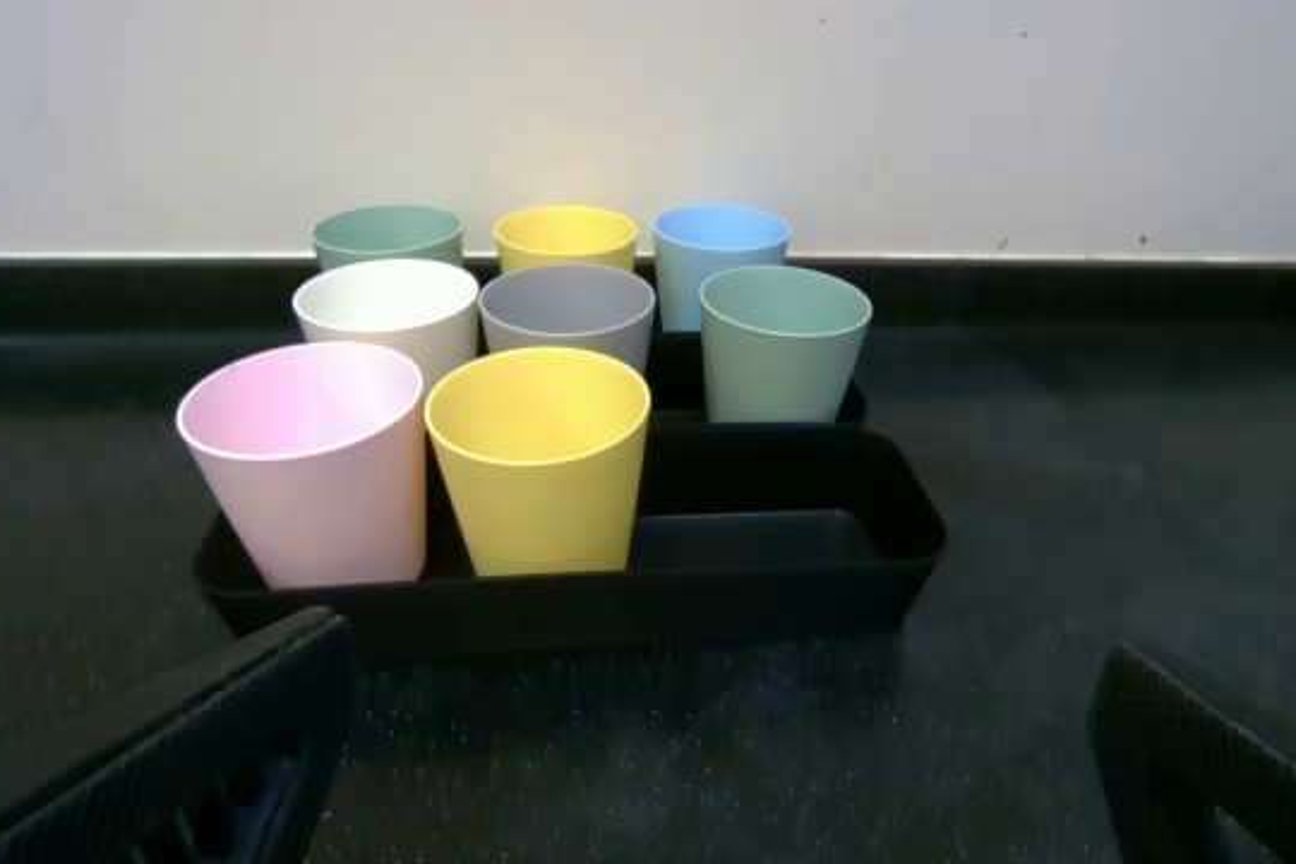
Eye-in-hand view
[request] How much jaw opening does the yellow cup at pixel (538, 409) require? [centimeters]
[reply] Best guess: 6.3 centimeters.
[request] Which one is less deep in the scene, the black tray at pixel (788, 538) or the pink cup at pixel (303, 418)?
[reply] Should be the pink cup.
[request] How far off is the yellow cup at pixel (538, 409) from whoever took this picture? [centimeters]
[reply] The yellow cup at pixel (538, 409) sits about 29.6 centimeters away.
